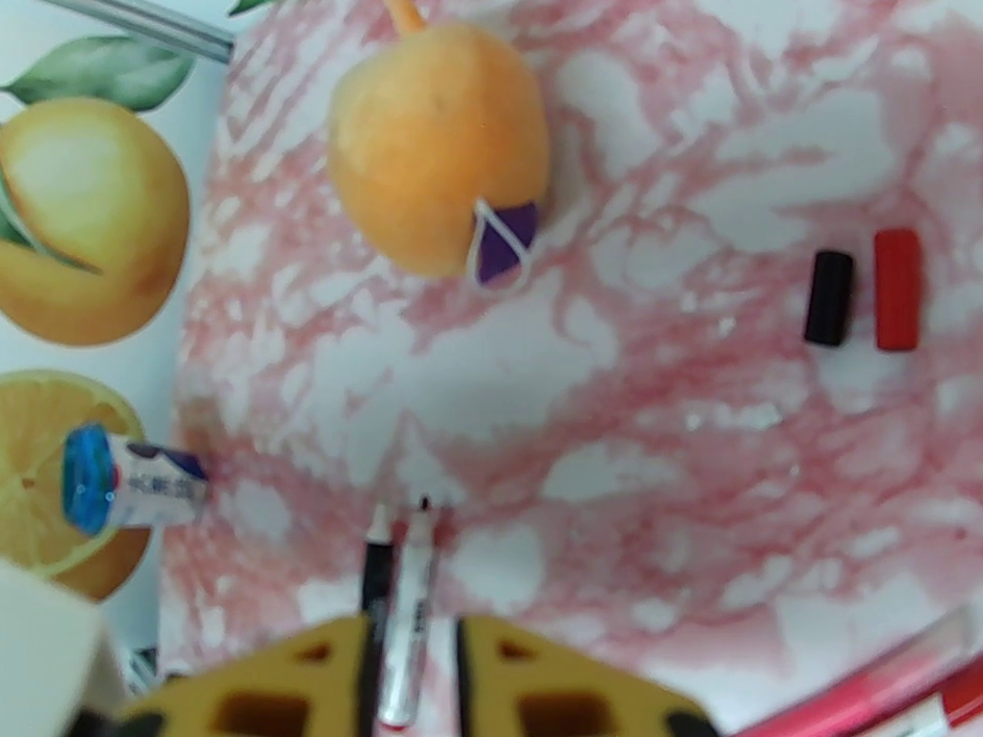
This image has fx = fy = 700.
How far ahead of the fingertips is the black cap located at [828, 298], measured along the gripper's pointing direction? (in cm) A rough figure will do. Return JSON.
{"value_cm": 12}
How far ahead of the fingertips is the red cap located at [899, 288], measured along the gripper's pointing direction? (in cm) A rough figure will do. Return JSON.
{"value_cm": 10}
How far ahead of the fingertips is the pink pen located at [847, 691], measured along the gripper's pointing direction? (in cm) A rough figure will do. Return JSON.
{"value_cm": 3}
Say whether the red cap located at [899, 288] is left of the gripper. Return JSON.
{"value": false}
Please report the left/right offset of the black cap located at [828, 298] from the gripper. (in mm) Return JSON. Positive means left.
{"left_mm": -130}
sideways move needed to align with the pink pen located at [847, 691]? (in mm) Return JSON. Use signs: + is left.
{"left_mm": -133}
